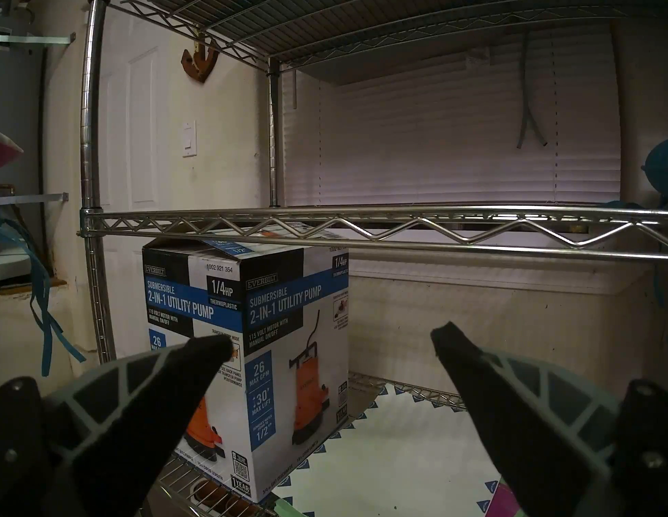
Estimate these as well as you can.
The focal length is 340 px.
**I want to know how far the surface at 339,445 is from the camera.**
46.0 centimetres

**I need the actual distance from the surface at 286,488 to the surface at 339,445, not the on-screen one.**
10.1 centimetres

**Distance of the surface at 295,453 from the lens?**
45.2 centimetres

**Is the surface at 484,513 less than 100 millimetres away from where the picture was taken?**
no

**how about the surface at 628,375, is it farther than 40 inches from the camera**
no

